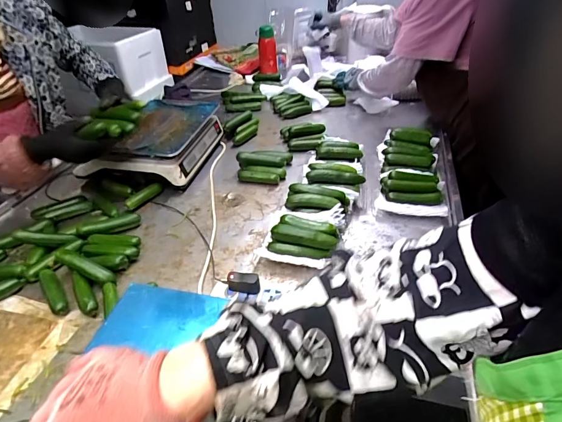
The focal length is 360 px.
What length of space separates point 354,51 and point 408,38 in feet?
1.617

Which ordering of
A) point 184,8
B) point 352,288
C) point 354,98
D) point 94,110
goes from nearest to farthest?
1. point 352,288
2. point 94,110
3. point 354,98
4. point 184,8

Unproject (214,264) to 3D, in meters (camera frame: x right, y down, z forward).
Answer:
(-0.135, 0.108, 0.734)

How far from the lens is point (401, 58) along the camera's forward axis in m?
0.977

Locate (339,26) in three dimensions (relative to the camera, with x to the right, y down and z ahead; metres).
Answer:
(0.231, -0.711, 1.376)

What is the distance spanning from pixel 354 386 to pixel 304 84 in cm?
122.7

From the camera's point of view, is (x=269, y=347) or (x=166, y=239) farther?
(x=166, y=239)

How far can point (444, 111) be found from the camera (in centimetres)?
105.3

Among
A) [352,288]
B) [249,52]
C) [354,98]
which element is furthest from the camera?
[249,52]

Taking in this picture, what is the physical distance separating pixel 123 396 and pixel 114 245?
0.542m

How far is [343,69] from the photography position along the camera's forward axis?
1.333 meters

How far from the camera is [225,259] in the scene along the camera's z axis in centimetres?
74.4

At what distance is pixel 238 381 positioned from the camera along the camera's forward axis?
10.31 inches

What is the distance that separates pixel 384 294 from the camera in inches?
11.19

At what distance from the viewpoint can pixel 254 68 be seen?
5.185ft

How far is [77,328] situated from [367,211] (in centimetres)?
63.5

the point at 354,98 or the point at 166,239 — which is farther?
the point at 354,98

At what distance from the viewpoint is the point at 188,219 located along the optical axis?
0.854 meters

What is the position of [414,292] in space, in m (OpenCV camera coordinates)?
(0.105, 0.064, 0.276)

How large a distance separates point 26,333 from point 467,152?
45.02 inches

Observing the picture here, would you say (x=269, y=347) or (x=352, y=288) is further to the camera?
(x=352, y=288)

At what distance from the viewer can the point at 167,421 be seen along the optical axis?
0.246 metres

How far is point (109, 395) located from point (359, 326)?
0.628 ft
